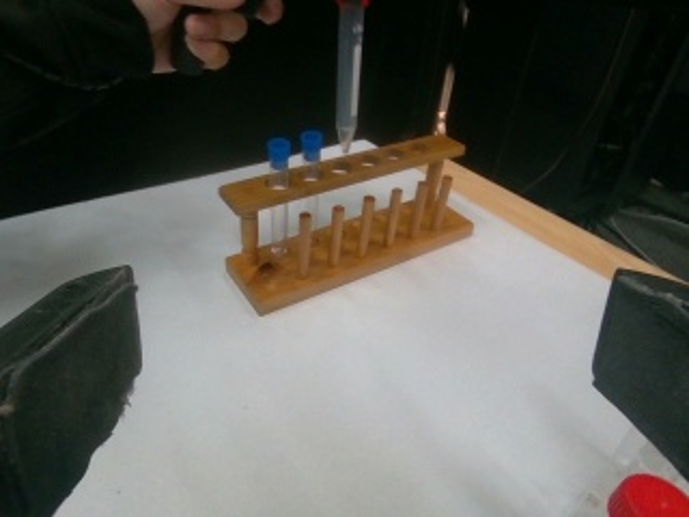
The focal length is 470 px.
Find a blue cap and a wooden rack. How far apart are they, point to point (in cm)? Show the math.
Blue cap: at (311, 136), depth ≈ 35.9 cm
Wooden rack: at (339, 253), depth ≈ 39.3 cm
Gap in the image plane ≈ 9.2 cm
Depth gap = 39.3 - 35.9 = 3.4 cm
Total distance = √(gap in the image plane² + depth gap²) = √(9.2² + 3.4²) = 9.8 cm
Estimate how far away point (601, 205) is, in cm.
159.1
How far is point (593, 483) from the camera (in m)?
0.267
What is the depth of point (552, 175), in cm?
149.4
